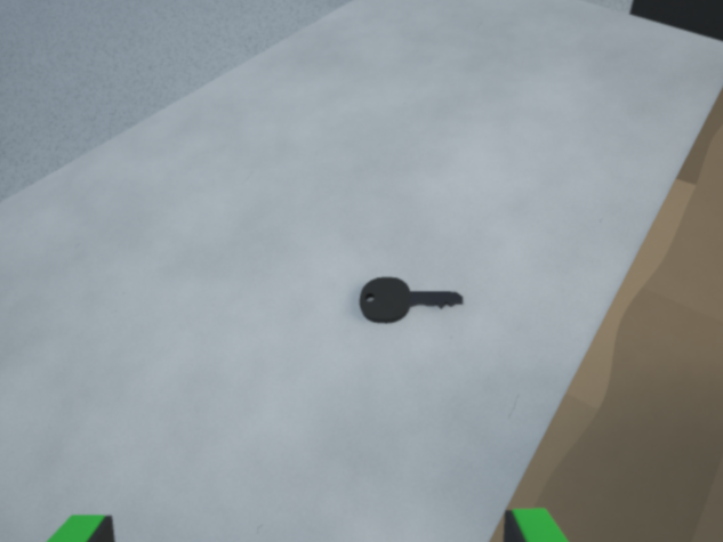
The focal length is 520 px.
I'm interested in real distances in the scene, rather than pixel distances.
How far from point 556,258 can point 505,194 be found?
0.042m

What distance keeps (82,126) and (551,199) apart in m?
1.880

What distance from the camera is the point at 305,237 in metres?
0.239

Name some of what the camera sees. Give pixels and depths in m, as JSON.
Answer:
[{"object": "key", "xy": [399, 299], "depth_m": 0.206}]

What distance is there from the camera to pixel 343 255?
0.229m

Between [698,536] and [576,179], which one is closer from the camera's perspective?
[698,536]

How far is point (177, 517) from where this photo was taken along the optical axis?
172 millimetres

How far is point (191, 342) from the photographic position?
21.4cm

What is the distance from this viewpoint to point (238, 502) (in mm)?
172

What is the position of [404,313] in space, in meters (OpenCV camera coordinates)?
(0.017, 0.017, 0.202)

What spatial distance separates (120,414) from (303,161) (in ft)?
0.488

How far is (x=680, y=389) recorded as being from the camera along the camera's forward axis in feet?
0.554

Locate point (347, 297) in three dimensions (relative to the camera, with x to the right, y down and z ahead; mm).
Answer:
(-6, 11, 215)

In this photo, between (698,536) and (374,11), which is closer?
(698,536)

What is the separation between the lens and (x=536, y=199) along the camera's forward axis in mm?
230

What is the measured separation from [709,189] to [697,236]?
0.028 meters

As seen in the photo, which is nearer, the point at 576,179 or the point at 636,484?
the point at 636,484

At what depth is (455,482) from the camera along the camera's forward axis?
16.4 cm
